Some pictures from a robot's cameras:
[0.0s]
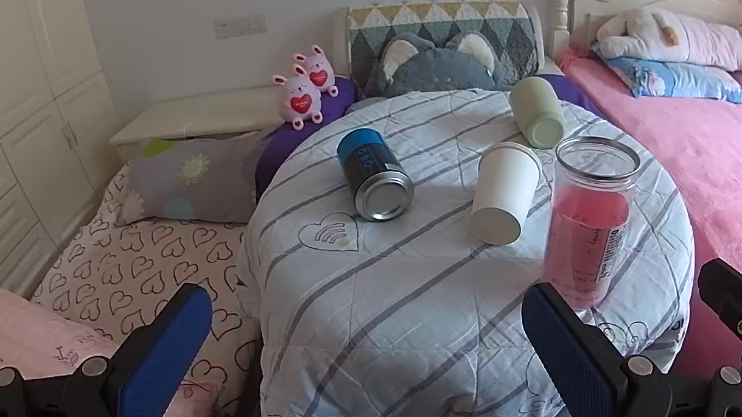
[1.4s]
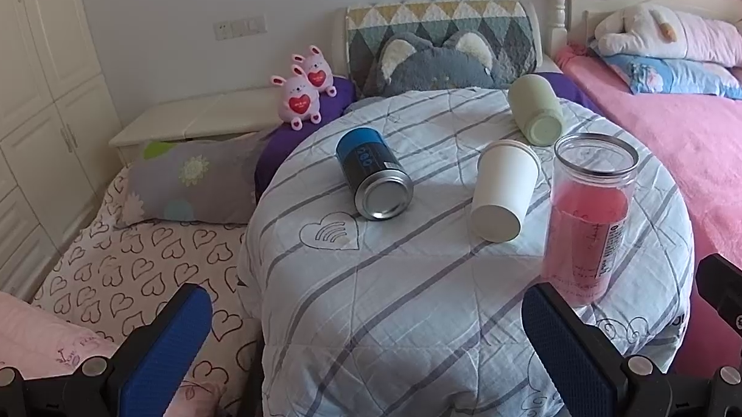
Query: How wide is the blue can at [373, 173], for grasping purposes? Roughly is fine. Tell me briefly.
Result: 6 cm or so.
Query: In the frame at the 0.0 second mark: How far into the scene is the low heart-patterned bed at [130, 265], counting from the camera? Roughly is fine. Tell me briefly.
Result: Roughly 99 cm.
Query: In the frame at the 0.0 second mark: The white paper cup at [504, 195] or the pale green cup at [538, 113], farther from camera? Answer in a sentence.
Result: The pale green cup lies farther out.
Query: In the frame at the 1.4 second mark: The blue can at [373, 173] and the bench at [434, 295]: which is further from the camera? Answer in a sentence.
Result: I think the blue can.
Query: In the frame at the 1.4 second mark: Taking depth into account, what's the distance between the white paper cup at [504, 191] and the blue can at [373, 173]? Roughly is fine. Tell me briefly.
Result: Approximately 13 cm.
